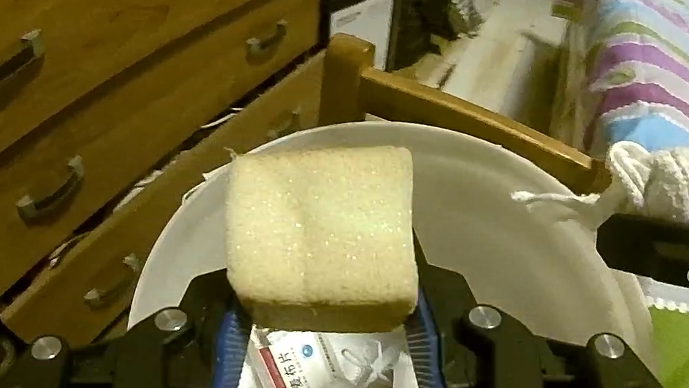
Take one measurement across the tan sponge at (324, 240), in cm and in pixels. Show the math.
Real size ≈ 3.7 cm
Edge pixels: (227, 245), (412, 237)
Size in the image = √((412 - 227)² + (245 - 237)²) = 185 px
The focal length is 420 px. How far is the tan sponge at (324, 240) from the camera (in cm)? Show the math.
Distance from the camera = focal length · real size / size in the image = 420 · 3.7 / 185 = 8.4 cm
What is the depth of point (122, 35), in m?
0.449
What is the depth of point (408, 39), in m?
1.194
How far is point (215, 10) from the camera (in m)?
0.574
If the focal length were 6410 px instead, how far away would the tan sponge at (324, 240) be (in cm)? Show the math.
Distance from the camera = focal length · real size / size in the image = 6410 · 3.7 / 185 = 128.2 cm
